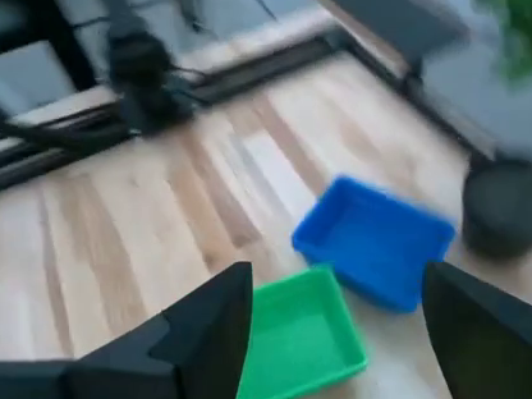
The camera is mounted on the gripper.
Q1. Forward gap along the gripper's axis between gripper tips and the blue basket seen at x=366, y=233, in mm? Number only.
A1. 400

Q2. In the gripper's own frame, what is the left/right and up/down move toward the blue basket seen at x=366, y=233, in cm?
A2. right: 8.0, then down: 16.6

